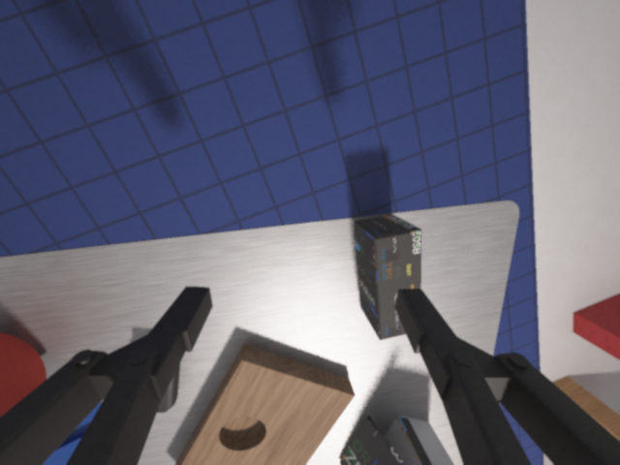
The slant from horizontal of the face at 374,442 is 66°.
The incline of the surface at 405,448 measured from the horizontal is 90°.
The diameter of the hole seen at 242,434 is 3.4 centimetres.
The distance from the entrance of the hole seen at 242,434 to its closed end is 0.9 centimetres.
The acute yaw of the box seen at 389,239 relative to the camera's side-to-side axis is 82°.
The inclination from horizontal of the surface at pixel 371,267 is 89°.
